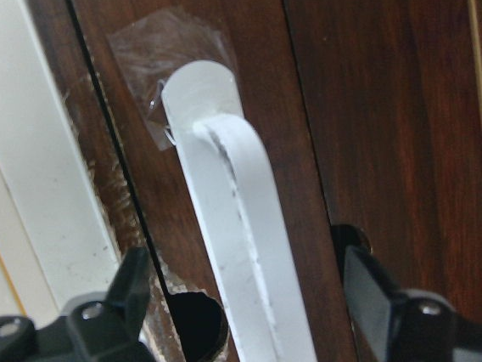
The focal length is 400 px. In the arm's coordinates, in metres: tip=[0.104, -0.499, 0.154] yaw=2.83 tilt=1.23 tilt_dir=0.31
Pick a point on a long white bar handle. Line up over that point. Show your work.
Long white bar handle: at (224, 161)
Where the gripper would land: (245, 253)
Gap right in the picture ≈ -0.009 m
Gap up in the picture ≈ 0.047 m
Picture right, in the arm's axes = (cos(yaw), sin(yaw)) = (cos(2.83), sin(2.83)) = (-0.952, 0.307)
Picture up, in the arm's axes = (-sin(yaw), cos(yaw)) = (-0.307, -0.952)
Move = gap right × picture right + gap up × picture up = -0.009 × (-0.952, 0.307) + 0.047 × (-0.307, -0.952) = (-0.006, -0.048) m
Target = tip + move = (0.104, -0.499) + (-0.006, -0.048) = (0.098, -0.547) m
Distance to move = √((-0.006)² + (-0.048)²) = 0.048 m
Lined up before the move (within 0.02 m)? 0.048 ≥ 0.02, so no
